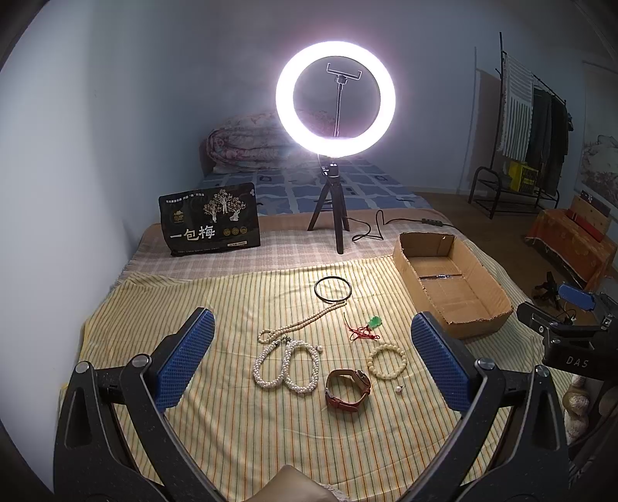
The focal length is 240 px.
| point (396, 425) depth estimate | 0.220 meters |
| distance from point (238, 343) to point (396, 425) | 0.256 meters |
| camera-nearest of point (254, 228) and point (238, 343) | Point (238, 343) |
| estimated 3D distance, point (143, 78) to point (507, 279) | 1.159 meters |
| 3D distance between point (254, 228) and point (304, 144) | 0.224 meters |
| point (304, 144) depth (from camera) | 0.462 meters |
